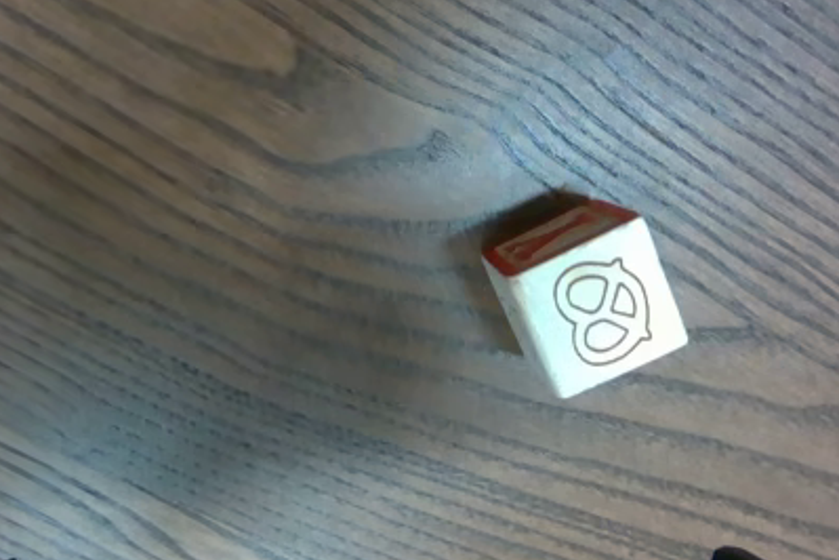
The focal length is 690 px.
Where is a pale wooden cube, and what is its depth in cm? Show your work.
Location: (575, 272)
Edges: (513, 330), (659, 263)
Apparent span = √((659 − 513)² + (330 − 263)²) = 161 px
Actual span ≈ 3.2 cm
Distance = focal length × actual span / apparent span = 690 × 3.2 / 161 = 13.7 cm
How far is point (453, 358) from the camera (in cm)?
17.7
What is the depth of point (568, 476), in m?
0.188
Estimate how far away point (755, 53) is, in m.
0.154
